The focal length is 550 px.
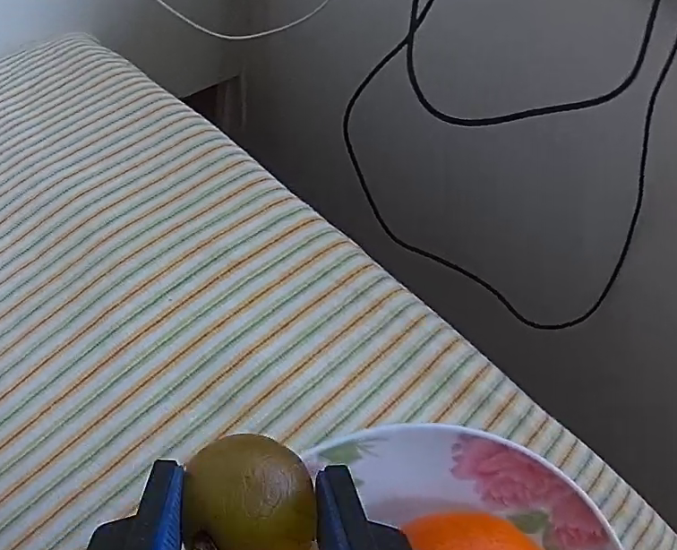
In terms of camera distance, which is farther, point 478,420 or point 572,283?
point 572,283

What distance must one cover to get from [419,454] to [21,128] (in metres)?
0.299

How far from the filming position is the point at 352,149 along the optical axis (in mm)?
515

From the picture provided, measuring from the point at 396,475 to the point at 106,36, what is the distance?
42.4 cm

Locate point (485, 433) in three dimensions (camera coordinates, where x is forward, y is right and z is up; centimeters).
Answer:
(19.2, 5.5, -5.6)

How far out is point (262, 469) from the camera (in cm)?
11.0

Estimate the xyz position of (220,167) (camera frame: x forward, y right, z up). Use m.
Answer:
(0.298, -0.064, 0.060)

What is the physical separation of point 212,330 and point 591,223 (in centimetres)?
29.3

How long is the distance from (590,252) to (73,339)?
35.9 centimetres

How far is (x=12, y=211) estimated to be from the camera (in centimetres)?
25.8

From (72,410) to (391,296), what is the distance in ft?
0.508

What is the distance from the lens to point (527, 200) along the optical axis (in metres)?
0.414

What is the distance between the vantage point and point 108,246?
0.825ft

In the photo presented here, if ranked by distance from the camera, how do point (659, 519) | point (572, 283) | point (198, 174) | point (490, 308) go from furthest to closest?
point (490, 308) > point (572, 283) > point (198, 174) > point (659, 519)

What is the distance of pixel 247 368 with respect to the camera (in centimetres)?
22.7

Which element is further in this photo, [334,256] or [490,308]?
[490,308]

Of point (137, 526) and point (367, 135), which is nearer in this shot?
point (137, 526)

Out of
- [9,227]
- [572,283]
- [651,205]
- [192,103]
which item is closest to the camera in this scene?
[9,227]

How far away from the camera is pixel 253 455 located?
113 millimetres

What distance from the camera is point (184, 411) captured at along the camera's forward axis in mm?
211

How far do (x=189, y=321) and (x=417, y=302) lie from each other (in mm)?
110

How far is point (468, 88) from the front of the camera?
39.6cm

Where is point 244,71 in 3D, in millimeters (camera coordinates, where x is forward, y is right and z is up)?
(568, -94, 224)
